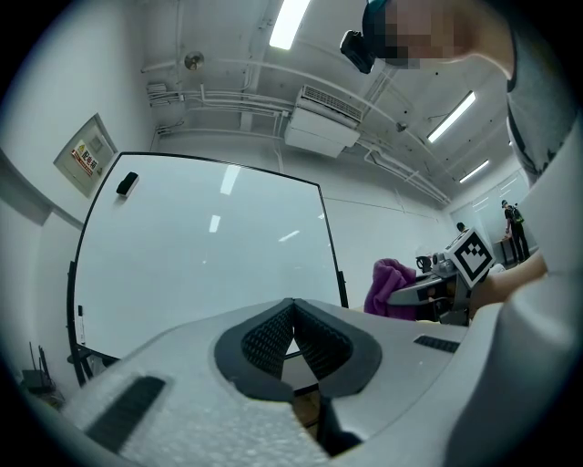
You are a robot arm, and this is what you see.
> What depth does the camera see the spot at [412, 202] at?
2.72 m
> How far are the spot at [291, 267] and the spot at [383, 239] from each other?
1.95 m
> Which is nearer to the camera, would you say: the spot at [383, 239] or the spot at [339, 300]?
the spot at [339, 300]
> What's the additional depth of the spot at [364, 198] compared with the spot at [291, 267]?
1.52 m
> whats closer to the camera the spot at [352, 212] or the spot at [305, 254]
the spot at [305, 254]
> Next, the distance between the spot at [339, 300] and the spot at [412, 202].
3.66 m
